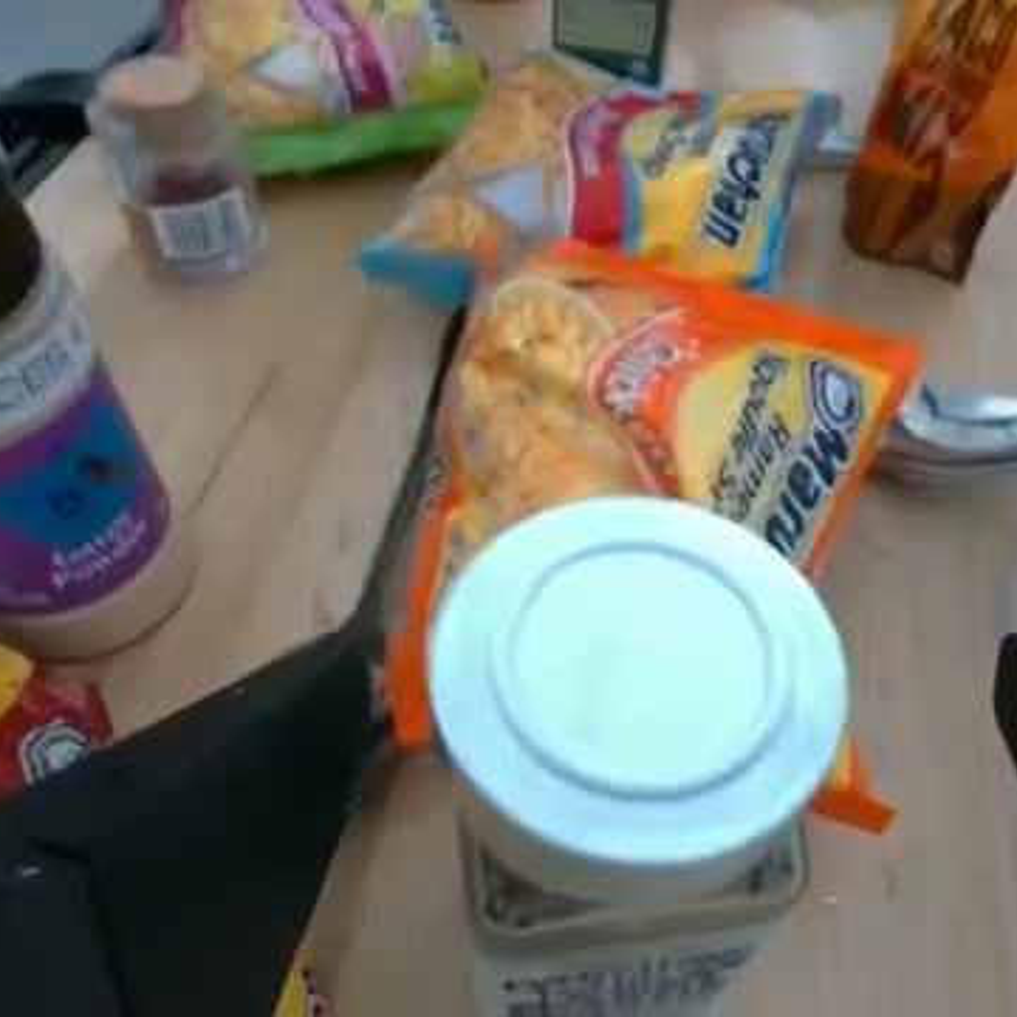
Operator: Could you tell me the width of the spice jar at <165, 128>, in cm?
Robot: 3.8cm.
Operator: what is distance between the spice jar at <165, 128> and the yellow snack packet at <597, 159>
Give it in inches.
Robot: 4.9in.
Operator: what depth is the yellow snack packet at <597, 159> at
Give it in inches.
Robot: 10.3in.
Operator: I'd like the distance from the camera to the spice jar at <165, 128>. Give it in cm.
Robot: 25.8cm.
